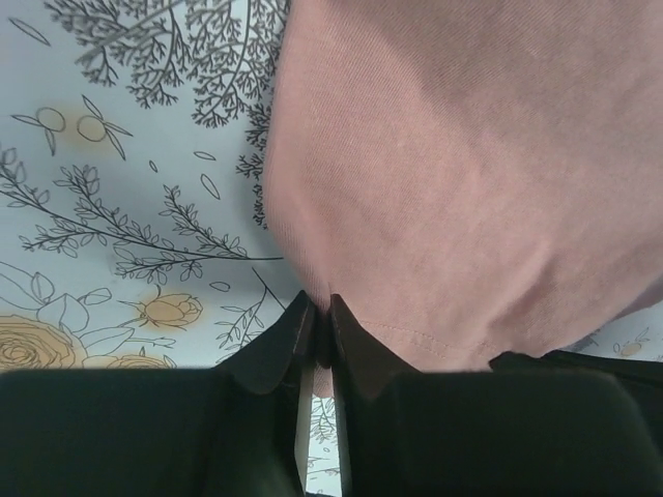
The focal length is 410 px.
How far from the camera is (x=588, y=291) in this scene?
182mm

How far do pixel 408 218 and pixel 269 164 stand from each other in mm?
51

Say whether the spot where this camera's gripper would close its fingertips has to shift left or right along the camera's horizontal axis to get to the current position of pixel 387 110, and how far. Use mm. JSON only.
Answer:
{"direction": "right", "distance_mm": 19}

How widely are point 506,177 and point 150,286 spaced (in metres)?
0.124

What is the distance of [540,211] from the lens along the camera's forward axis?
0.485 ft

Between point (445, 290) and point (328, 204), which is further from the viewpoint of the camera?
point (445, 290)

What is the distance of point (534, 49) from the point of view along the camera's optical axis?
10.8 centimetres

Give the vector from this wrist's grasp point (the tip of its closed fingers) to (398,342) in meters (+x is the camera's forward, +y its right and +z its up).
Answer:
(0.028, 0.034, -0.021)

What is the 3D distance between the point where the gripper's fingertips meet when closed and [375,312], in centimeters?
2.7

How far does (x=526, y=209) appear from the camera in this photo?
0.146 m

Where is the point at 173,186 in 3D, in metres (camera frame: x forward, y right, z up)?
(0.117, -0.043, 0.019)

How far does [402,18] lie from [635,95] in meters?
0.082

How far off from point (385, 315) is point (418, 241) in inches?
1.46

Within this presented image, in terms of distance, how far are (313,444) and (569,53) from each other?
20.7 cm

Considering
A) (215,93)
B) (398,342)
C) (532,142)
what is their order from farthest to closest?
1. (398,342)
2. (532,142)
3. (215,93)

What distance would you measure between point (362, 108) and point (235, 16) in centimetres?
3.9

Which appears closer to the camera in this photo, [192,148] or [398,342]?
[192,148]

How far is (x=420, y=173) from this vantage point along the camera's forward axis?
12.7 cm

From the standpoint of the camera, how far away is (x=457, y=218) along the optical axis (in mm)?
142

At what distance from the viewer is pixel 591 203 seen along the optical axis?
15.0 centimetres

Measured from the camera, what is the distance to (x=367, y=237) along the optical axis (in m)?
0.139

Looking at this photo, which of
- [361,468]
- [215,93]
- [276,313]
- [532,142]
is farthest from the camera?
[276,313]

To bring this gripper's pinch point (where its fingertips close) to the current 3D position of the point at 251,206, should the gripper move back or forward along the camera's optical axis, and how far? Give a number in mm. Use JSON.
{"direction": "back", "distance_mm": 24}

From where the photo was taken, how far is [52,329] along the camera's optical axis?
0.139 m

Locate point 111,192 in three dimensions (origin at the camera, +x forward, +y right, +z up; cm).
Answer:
(11.4, -6.0, 1.7)

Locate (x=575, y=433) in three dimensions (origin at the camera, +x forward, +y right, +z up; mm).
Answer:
(30, 19, -14)

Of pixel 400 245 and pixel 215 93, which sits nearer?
pixel 215 93
